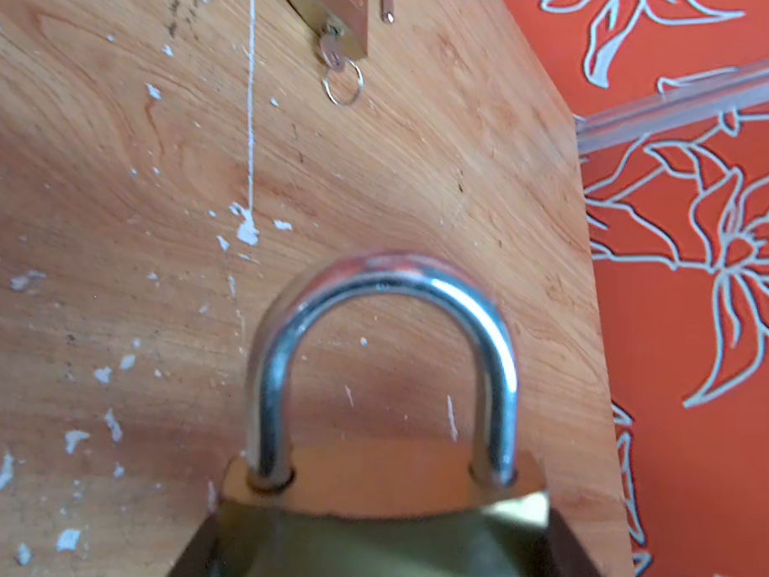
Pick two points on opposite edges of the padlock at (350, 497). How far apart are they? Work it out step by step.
Actual size ≈ 4.6 cm
Edges: (221, 497), (547, 497)
Size in pixels = 547 - 221 = 326 px
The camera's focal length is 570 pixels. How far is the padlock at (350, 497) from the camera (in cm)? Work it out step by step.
Depth = focal length × actual size / size in pixels = 570 × 4.6 / 326 = 8.0 cm
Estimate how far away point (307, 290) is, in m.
0.077
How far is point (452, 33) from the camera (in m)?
0.457
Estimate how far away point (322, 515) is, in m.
0.076
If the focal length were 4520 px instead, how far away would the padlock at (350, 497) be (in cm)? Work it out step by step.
Depth = focal length × actual size / size in pixels = 4520 × 4.6 / 326 = 63.8 cm
